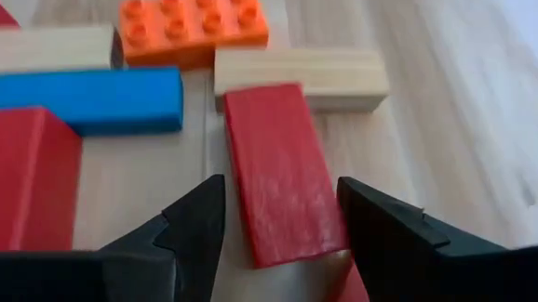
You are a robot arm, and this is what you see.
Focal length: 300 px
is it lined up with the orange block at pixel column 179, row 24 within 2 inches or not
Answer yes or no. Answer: No.
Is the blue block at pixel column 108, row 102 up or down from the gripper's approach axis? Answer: Up.
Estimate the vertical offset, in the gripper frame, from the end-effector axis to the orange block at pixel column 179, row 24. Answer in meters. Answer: Up by 0.055 meters.
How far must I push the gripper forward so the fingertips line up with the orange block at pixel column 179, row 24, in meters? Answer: 0.044 meters.
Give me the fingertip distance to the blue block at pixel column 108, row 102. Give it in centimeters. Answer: 7.7 centimeters.
